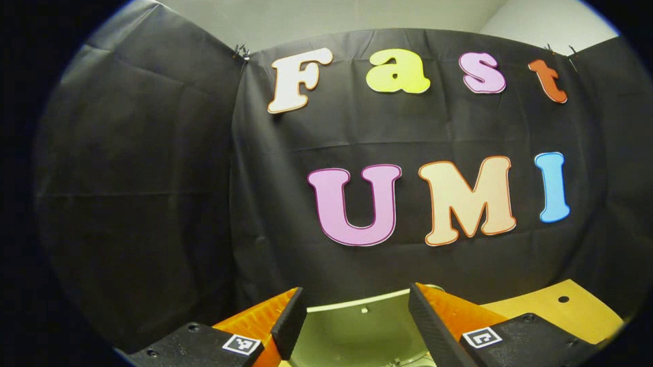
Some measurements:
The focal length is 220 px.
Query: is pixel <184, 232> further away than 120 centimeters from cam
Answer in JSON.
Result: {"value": false}
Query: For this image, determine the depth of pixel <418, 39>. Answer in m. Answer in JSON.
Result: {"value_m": 0.640}
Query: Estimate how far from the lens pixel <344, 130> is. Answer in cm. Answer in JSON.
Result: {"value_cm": 69.1}
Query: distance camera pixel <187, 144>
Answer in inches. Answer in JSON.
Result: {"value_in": 22.1}
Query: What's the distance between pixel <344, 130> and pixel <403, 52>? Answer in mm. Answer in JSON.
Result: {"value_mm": 447}
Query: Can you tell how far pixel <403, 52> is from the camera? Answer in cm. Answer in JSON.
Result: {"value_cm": 65.4}
